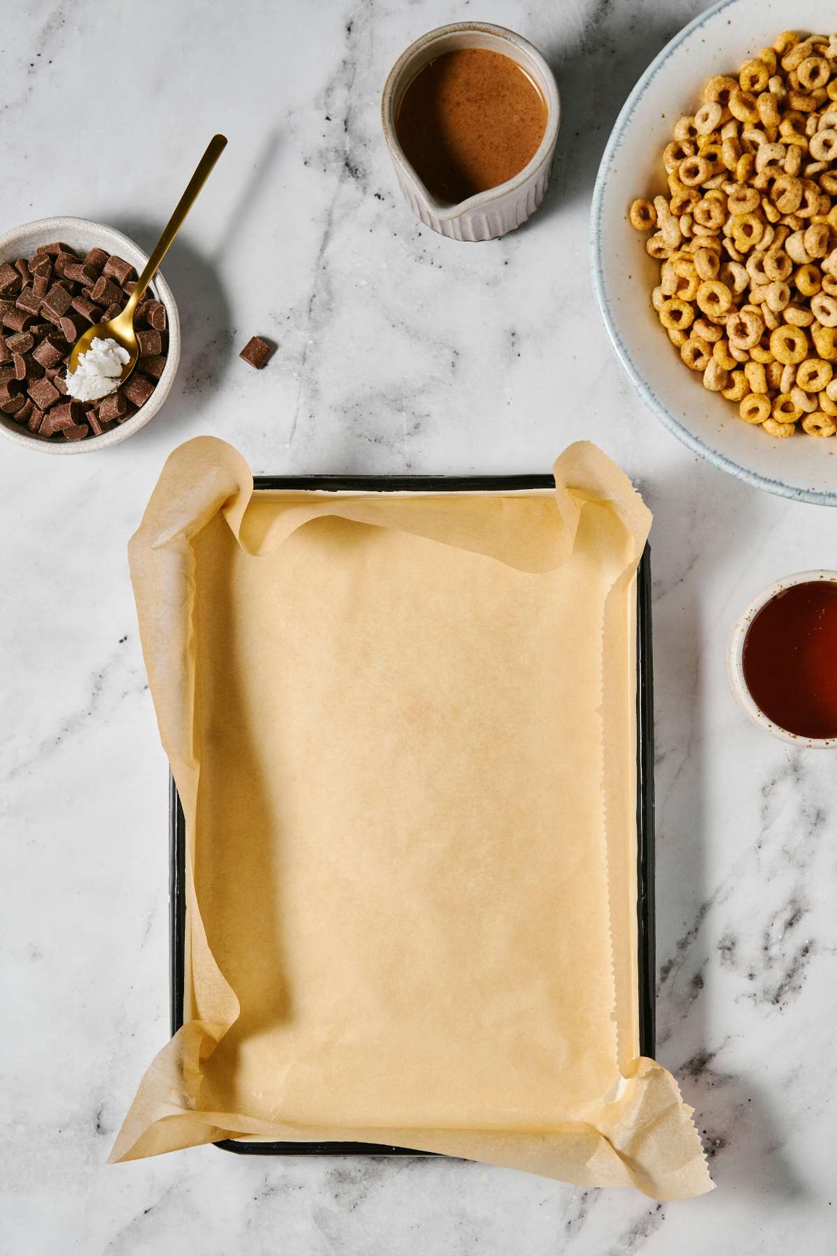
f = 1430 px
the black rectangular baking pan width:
19 centimeters
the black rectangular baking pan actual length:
28 centimeters
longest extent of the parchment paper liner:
30 centimeters
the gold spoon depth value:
57 centimeters
